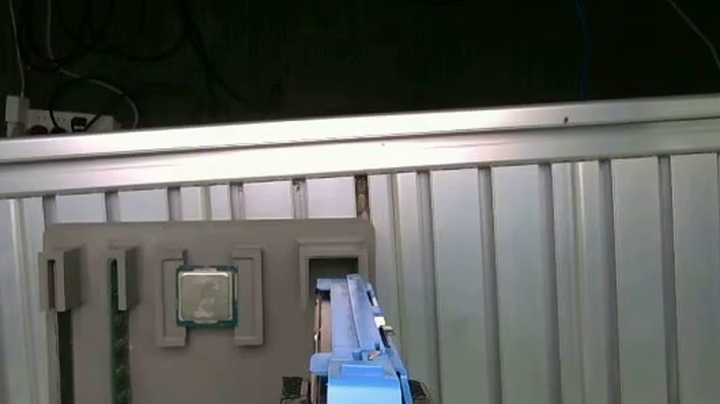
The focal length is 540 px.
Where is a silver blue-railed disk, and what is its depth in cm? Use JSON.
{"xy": [353, 336], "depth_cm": 17.0}
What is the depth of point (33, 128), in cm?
112.9
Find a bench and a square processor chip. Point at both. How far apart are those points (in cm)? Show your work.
Bench: pixel (598, 268), depth ~ 35.1 cm
Square processor chip: pixel (206, 297), depth ~ 32.5 cm
Difference in the image plane ~ 25.1 cm
Depth difference = 35.1 - 32.5 = 2.6 cm
Distance = sqrt(difference in the image plane**2 + depth difference**2) = sqrt(25.1**2 + 2.6**2) = 25.2 cm
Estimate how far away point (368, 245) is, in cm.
34.0
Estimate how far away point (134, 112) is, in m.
1.171
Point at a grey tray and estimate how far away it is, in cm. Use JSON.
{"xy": [278, 248], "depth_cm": 33.7}
